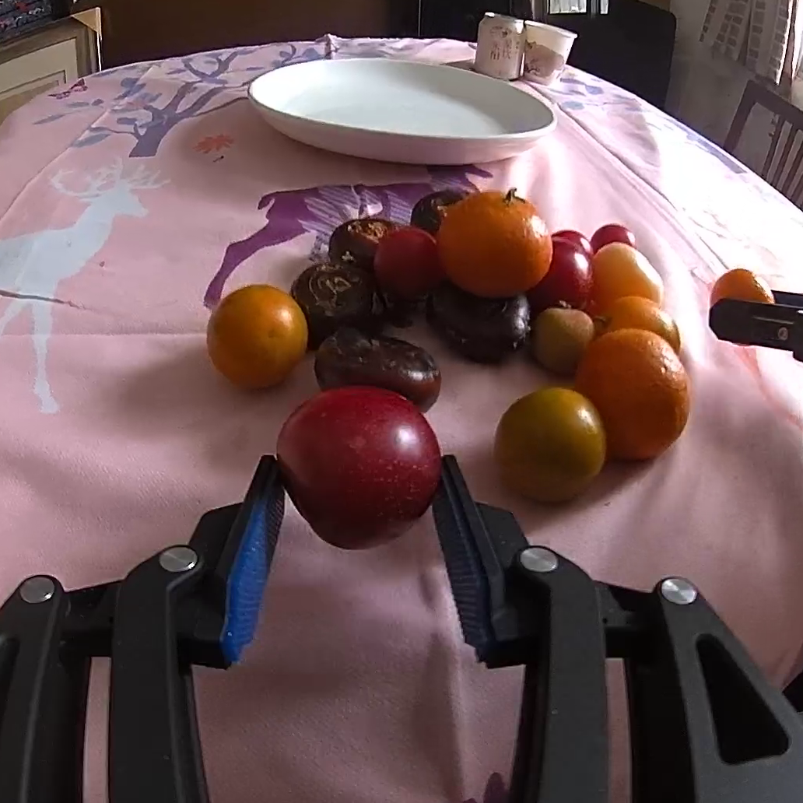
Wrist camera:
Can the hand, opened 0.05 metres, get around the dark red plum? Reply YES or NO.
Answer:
YES
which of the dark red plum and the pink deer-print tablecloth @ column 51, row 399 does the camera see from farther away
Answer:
pink deer-print tablecloth
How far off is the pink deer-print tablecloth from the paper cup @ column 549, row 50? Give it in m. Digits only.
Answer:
0.671
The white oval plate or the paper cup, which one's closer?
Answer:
white oval plate
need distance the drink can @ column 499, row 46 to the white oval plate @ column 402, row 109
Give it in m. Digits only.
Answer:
0.258
